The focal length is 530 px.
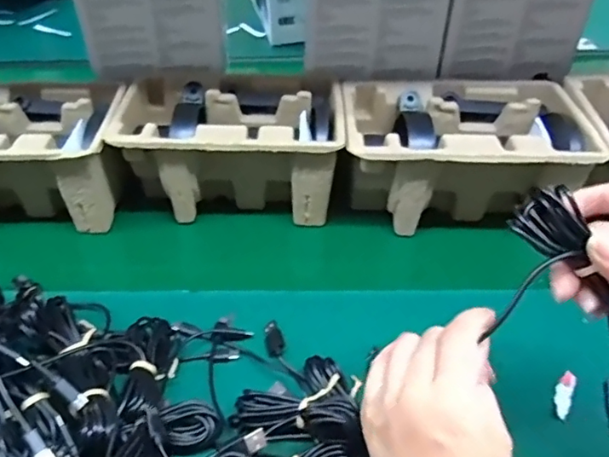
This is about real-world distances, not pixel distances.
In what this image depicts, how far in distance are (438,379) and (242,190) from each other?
0.334 m

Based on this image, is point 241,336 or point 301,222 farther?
point 301,222

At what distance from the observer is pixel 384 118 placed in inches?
23.18

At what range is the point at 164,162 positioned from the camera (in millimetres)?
506

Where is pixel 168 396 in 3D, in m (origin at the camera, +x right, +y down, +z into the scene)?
(-0.105, 0.129, 0.403)

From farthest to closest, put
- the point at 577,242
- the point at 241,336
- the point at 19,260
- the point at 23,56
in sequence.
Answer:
1. the point at 23,56
2. the point at 19,260
3. the point at 241,336
4. the point at 577,242

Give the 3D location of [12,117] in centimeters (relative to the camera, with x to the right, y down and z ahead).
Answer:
(-30.9, -11.8, 54.4)

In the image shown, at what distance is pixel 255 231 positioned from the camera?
0.578m

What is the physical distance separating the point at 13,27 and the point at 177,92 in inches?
24.03

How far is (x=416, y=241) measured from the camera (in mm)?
566

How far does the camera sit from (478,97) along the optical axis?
58.8cm

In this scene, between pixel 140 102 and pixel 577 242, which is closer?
pixel 577 242

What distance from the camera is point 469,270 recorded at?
1.818 ft

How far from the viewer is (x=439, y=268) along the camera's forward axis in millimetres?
562

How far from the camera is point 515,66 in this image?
61.4 cm

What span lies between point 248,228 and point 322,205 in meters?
0.090

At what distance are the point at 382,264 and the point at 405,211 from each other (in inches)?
2.63

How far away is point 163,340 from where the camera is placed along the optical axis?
42.6 centimetres

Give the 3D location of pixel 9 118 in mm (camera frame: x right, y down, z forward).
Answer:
(-312, -117, 543)

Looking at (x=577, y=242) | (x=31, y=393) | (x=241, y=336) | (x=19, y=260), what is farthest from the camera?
(x=19, y=260)

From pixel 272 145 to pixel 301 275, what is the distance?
157 mm

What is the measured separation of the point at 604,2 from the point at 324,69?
3.219ft

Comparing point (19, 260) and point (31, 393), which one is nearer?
point (31, 393)
